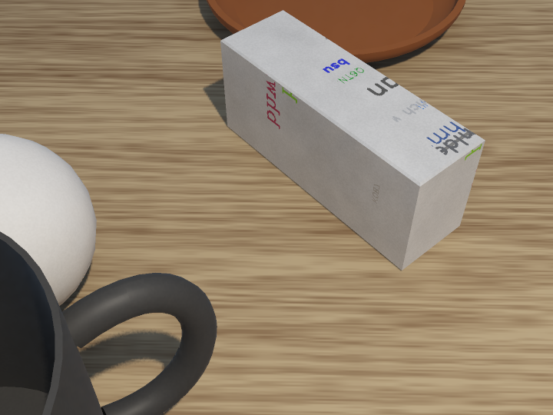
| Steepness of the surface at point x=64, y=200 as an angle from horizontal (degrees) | 62° |
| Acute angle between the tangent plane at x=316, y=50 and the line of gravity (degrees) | 90° |
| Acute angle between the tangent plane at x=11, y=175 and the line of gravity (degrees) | 67° |
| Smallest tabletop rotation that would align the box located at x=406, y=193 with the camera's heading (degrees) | 40° |
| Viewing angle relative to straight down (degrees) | 42° |
